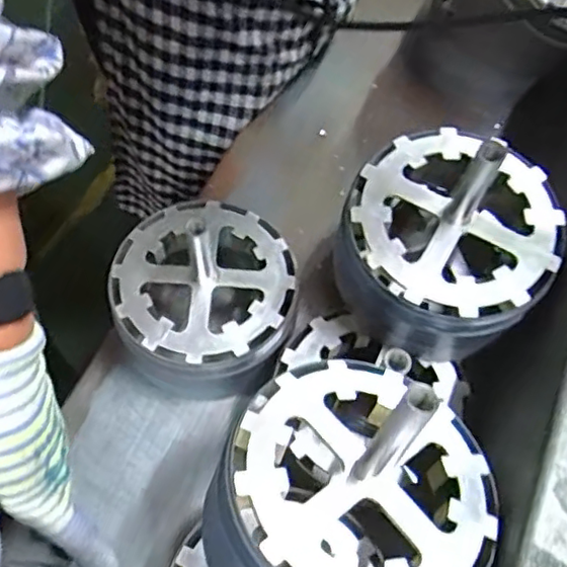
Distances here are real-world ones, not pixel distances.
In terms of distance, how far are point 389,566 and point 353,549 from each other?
1.7 centimetres

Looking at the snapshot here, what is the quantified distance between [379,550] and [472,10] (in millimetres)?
474

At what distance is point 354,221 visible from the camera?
1.224ft

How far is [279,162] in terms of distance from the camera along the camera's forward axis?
23.41 inches

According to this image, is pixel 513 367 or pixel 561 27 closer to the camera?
pixel 513 367

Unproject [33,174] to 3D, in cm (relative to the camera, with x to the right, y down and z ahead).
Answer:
(-11.1, -4.8, 27.6)

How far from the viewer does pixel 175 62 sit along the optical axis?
0.526 m

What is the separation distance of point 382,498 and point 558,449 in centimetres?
8.4

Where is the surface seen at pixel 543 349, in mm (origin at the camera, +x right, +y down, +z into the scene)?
(155, 40, 371)

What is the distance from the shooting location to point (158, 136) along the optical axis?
61.2 centimetres

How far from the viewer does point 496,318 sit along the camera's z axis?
35.7 cm

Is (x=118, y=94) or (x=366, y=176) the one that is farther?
(x=118, y=94)

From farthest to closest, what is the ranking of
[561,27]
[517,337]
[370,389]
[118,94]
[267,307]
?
1. [118,94]
2. [561,27]
3. [267,307]
4. [517,337]
5. [370,389]

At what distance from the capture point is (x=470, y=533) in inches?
11.10

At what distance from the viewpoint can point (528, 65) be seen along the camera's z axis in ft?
1.903

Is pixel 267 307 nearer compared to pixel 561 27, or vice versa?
pixel 267 307

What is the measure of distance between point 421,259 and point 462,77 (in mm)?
349

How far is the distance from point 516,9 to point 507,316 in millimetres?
315

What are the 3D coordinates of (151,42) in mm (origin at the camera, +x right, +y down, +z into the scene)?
(-108, -198, 510)

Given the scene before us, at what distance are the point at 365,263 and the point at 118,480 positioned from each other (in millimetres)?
238

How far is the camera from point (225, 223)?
0.458 m

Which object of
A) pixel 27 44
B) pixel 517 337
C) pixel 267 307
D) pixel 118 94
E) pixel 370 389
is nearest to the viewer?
pixel 27 44

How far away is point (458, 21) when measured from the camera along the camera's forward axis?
1.875 ft
